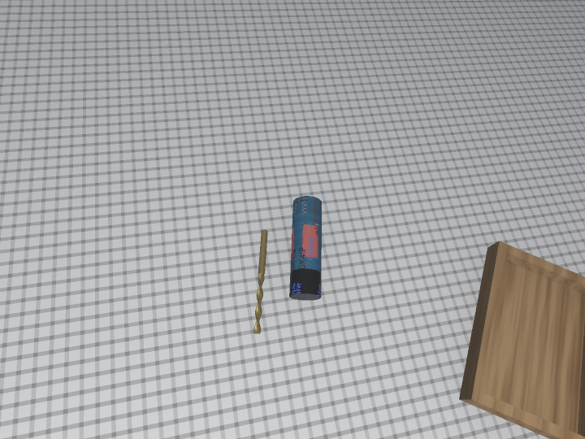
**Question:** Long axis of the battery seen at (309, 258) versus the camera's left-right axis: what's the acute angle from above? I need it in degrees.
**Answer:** 88 degrees

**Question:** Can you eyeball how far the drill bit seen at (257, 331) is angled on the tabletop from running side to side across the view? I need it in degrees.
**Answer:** 88 degrees

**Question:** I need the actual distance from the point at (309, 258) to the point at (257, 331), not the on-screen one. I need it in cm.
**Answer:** 5.7 cm

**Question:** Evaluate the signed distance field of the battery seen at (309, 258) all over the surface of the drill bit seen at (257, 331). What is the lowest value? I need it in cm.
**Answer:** 1.8 cm

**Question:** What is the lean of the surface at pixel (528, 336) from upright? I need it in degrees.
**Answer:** 90 degrees

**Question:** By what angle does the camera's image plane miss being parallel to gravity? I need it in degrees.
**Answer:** 65 degrees

